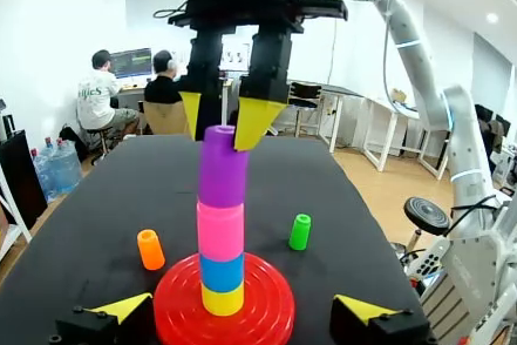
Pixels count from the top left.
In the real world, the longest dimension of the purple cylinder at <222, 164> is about 59 mm.
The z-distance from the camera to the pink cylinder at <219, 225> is 189 mm.
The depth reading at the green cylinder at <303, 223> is 350 mm.
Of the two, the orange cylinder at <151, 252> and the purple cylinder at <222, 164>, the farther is the orange cylinder.
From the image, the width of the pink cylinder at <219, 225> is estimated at 36 mm.
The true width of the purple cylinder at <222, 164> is 32 mm.
